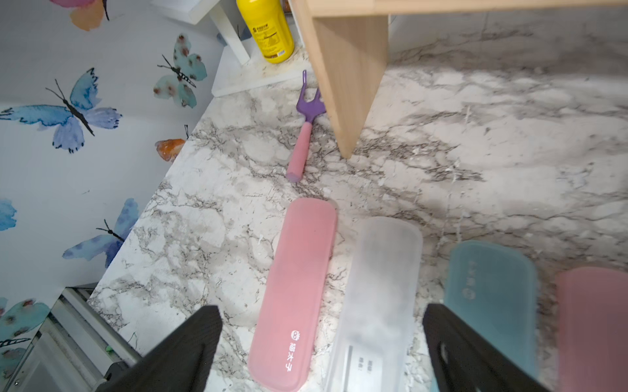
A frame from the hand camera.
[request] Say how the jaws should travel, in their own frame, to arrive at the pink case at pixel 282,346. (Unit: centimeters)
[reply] The fingertips will meet the pink case at pixel 282,346 after a gripper-frame move of 4.2 cm left, 19.0 cm down and 10.2 cm forward.
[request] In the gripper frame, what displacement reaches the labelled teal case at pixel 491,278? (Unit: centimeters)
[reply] You'd move 17.9 cm right, 8.5 cm down and 10.5 cm forward.
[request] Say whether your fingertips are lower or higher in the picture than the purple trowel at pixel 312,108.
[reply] The fingertips are lower in the picture.
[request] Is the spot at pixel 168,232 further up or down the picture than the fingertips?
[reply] In the picture, the spot at pixel 168,232 appears further up.
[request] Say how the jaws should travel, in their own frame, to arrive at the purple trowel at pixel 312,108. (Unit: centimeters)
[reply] In the end effector's own frame, reaching the purple trowel at pixel 312,108 takes a move of 0.8 cm left, 4.1 cm up and 36.5 cm forward.
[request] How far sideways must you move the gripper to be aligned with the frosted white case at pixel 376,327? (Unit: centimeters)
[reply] Close to 6.9 cm right.
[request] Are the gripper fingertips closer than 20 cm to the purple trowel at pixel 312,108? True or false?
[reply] false
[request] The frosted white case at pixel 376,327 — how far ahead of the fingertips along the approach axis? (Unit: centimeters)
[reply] Around 10.1 cm forward.
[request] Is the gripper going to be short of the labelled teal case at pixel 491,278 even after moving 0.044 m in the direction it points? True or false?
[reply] true
